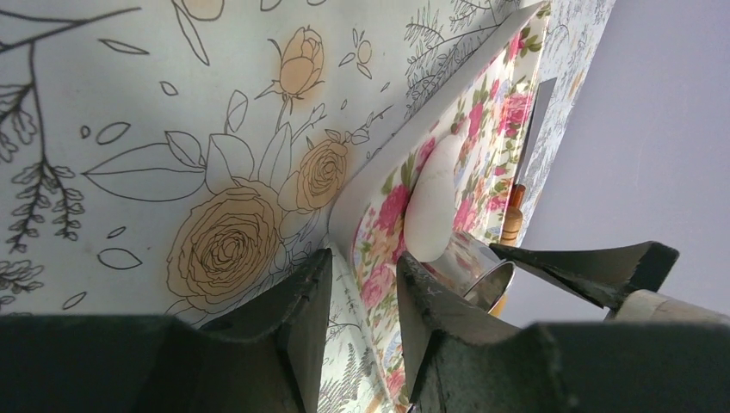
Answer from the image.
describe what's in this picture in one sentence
A dark gripper reaches toward a floral-patterned tray holding a smooth white oval object and a shiny metal container, on a surface covered in a flower print.
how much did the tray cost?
Can't tell from the photo.
Roughly how far is the point at (431,207) from point (316,255) in the actual scene? No need to be exact.
It comes to 8 centimetres.
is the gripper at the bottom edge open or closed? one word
Open
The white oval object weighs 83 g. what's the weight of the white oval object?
The white oval object weighs 83 g.
